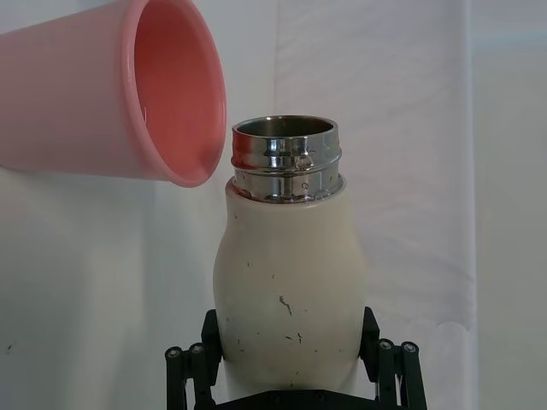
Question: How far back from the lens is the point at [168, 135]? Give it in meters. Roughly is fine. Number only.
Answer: 0.15

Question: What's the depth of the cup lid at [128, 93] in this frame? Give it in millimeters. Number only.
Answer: 90

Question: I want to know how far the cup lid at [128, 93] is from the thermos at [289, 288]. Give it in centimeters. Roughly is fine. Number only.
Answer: 8

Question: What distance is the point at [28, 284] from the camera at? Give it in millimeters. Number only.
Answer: 146

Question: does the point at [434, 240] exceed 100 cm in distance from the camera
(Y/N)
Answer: N

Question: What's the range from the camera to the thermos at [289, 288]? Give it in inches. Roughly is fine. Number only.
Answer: 5

